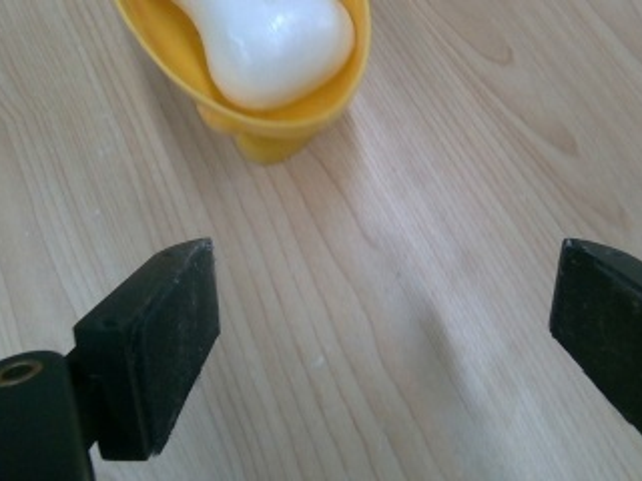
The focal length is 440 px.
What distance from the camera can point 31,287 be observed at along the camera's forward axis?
18.1 centimetres

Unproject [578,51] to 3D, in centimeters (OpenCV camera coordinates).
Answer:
(11.6, -8.5, 18.7)

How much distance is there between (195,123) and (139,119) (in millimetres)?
25

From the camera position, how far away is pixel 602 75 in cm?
18.3

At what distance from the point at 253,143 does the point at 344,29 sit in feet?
0.175

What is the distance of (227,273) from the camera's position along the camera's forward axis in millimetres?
176

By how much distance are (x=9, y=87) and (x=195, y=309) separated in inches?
7.26

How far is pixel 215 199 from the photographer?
184 millimetres

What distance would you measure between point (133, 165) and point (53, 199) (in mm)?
36

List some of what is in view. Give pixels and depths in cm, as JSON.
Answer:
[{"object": "bowl", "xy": [271, 119], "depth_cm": 14.6}]

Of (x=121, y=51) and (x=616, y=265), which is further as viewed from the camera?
(x=121, y=51)

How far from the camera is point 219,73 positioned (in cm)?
14.2

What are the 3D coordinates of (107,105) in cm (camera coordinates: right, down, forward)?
(-9.4, -6.0, 19.9)

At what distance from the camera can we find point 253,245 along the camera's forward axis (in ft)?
0.582

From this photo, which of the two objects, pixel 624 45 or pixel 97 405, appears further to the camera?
pixel 624 45

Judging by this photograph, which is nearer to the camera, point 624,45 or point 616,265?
point 616,265

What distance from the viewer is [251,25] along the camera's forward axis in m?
0.136

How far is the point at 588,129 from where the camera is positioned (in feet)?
0.582
